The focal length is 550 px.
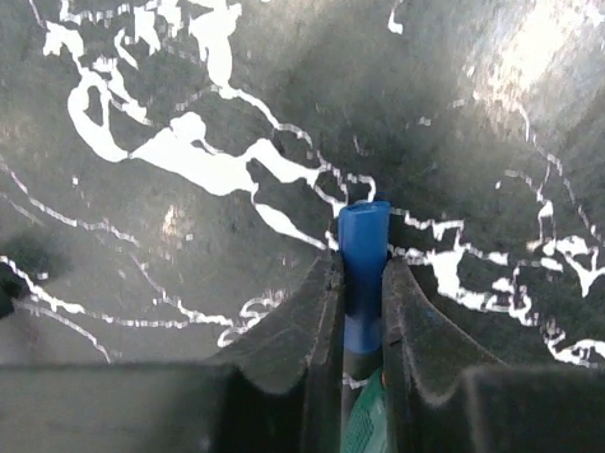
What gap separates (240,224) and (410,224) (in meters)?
0.046

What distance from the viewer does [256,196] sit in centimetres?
14.9

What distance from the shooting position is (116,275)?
0.543 feet

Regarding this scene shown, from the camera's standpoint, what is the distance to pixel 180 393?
35 millimetres

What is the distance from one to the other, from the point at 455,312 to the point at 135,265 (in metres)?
0.091

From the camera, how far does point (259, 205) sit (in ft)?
0.491

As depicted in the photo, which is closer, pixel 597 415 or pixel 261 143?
pixel 597 415

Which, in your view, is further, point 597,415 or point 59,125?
point 59,125

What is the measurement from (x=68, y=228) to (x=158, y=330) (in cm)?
3.9

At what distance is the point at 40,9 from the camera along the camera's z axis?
0.138 m

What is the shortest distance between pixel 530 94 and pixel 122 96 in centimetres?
10.1

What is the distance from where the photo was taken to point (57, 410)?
35 mm

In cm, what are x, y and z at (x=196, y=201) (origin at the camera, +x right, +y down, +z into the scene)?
(-2.8, -0.7, 15.2)

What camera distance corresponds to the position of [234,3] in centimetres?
13.0

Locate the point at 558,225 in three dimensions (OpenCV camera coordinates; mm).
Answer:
(68, 0, 138)

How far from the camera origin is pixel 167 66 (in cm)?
13.9

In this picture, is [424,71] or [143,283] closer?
[424,71]

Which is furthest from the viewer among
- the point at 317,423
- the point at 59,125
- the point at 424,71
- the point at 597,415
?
the point at 59,125

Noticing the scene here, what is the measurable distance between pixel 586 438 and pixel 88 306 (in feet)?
0.531

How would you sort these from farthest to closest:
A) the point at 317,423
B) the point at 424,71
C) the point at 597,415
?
the point at 424,71
the point at 317,423
the point at 597,415

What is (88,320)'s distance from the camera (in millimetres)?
173

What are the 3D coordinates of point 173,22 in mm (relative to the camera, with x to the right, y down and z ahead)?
(-30, -49, 134)

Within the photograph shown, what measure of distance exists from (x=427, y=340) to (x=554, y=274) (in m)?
0.076
